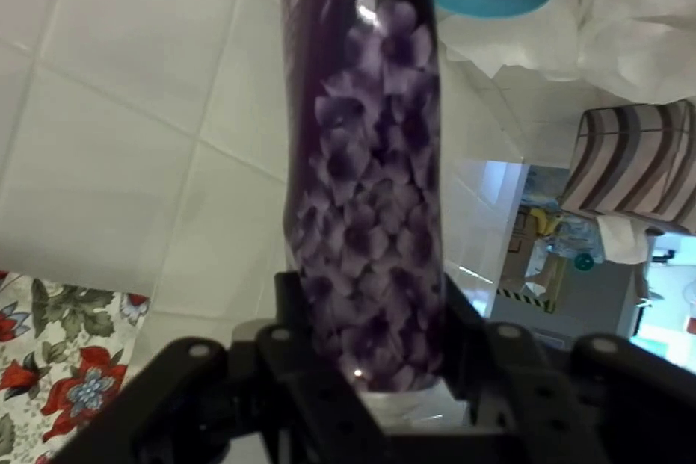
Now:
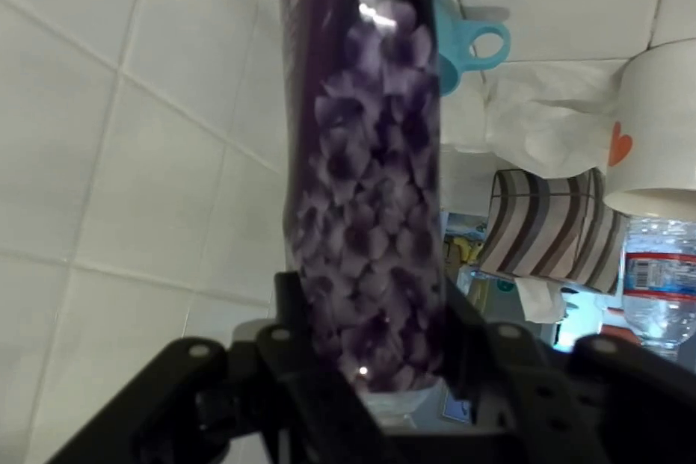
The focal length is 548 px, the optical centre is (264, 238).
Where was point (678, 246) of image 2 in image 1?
out of view
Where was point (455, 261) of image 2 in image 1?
[531, 234]
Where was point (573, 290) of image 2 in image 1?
[659, 230]
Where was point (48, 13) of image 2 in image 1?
out of view
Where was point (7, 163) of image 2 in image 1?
[157, 40]
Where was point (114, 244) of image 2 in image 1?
[231, 130]
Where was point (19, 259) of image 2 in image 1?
[161, 126]
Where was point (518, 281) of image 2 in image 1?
[600, 219]
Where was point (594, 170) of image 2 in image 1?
[690, 103]
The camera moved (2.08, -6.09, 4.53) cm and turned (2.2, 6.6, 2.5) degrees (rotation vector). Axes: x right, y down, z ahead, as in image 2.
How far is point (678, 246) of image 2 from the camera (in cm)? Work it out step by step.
In image 1: out of view, so can't triangulate
Estimated depth ≈ 48.0 cm
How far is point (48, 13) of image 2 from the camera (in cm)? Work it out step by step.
In image 1: out of view, so can't triangulate
Estimated depth ≈ 26.6 cm
